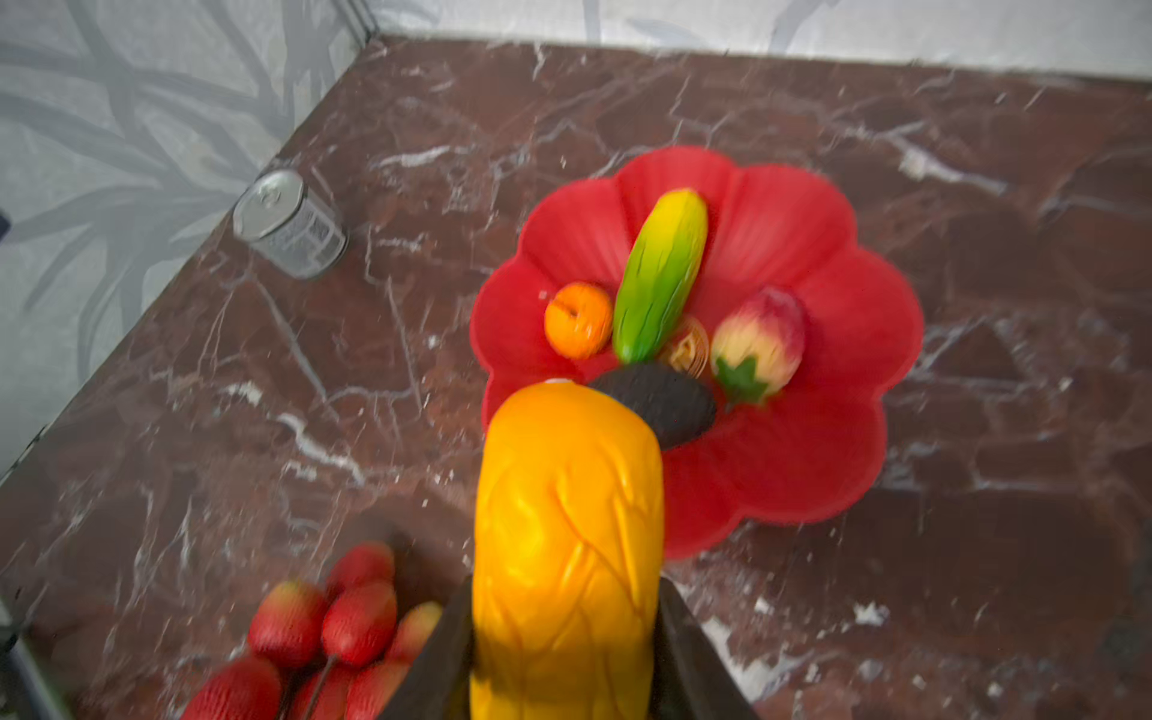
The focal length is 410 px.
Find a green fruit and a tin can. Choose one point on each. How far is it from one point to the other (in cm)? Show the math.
Green fruit: at (666, 256), depth ≈ 25.9 cm
Tin can: at (282, 218), depth ≈ 36.2 cm
Difference in the image plane ≈ 32.0 cm
Depth difference = 36.2 - 25.9 = 10.3 cm
Total distance = √(difference in the image plane² + depth difference²) = √(32.0² + 10.3²) = 33.6 cm
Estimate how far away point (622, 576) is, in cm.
7.5
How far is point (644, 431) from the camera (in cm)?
8.8
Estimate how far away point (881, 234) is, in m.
0.287
